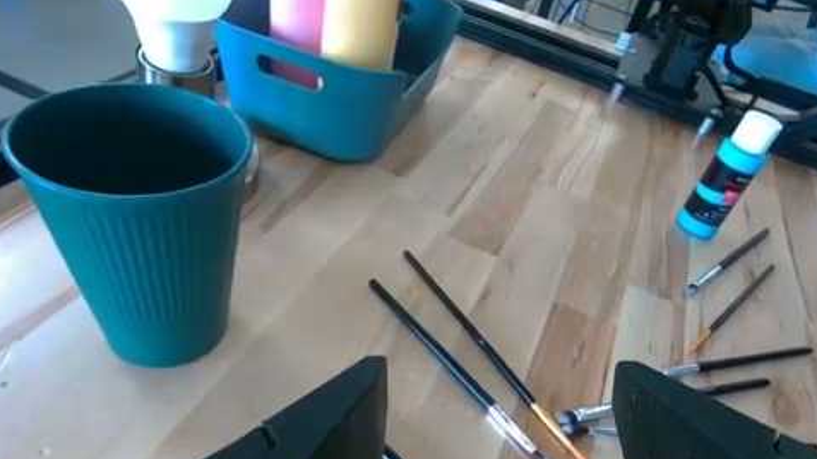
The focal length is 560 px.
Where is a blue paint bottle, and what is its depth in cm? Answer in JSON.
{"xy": [733, 166], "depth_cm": 41.1}
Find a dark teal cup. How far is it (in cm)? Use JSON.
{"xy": [125, 153], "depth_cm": 23.9}
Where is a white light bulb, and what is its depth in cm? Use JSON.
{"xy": [160, 16], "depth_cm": 26.6}
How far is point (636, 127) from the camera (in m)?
0.590
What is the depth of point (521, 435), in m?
0.271
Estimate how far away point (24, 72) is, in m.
1.941
